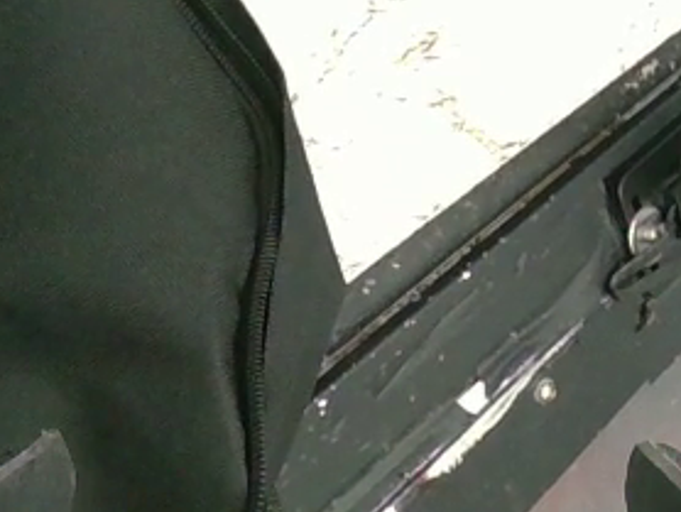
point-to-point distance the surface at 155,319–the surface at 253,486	2 inches
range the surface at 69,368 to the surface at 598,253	12 inches
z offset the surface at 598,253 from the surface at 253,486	10 inches
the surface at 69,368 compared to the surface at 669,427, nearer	the surface at 69,368
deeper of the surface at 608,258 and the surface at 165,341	the surface at 608,258
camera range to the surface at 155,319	9 inches
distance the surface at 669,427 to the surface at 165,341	15 inches
